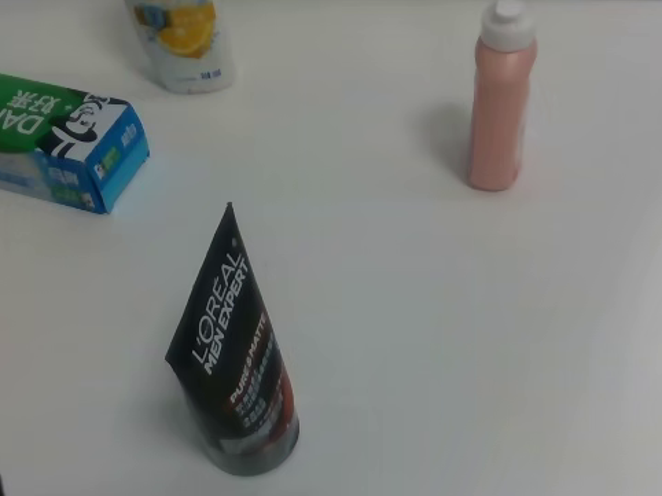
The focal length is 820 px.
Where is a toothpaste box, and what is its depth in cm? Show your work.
Location: (47, 142)
Opposite edges: (7, 188), (30, 81)
Size in pixels = sqrt((30 - 7)**2 + (188 - 81)**2) = 109 px
True size ~ 6.9 cm
Depth = focal length * true size / size in pixels = 820 * 6.9 / 109 = 51.9 cm
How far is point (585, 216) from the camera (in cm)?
47.7
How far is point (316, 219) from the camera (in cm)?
49.2
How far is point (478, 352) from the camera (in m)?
0.425
